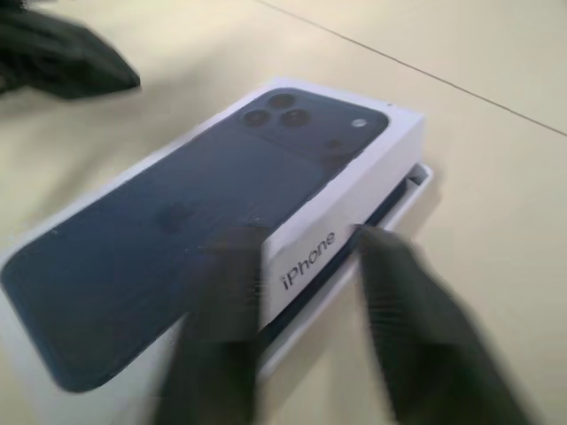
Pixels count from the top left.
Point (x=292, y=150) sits 145 mm from the camera.
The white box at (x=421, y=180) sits 165 mm from the camera.
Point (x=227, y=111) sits 178 mm from the camera.
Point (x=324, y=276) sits 128 mm from the camera.
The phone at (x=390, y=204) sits 155 mm from the camera.
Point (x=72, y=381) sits 90 mm from the camera.
